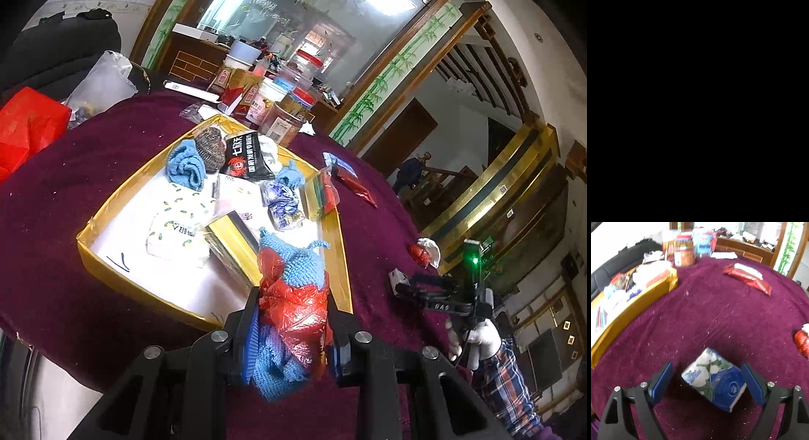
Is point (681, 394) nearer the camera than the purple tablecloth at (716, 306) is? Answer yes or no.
yes

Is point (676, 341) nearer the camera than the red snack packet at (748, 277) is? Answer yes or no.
yes

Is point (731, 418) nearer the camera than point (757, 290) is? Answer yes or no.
yes

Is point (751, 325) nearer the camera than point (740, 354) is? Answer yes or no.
no

